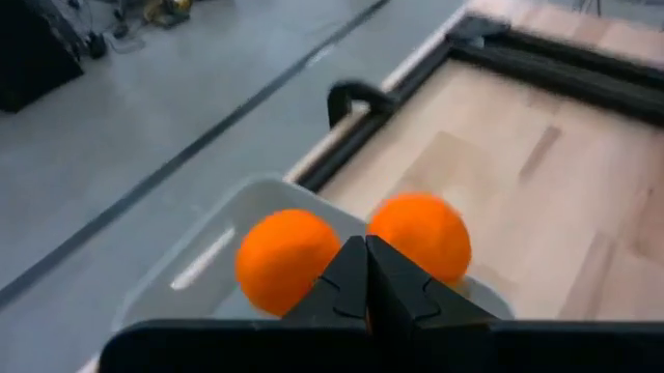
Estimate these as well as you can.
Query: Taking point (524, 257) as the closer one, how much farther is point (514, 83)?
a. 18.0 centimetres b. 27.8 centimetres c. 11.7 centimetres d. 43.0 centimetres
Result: c. 11.7 centimetres
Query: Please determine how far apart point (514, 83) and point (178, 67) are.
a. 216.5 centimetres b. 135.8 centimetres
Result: a. 216.5 centimetres
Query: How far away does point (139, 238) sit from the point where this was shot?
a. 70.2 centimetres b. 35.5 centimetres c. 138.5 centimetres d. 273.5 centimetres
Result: c. 138.5 centimetres
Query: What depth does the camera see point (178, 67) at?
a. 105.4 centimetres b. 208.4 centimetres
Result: b. 208.4 centimetres
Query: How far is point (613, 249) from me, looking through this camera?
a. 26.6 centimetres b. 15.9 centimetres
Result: a. 26.6 centimetres
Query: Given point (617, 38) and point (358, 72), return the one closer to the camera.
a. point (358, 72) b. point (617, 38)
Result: b. point (617, 38)
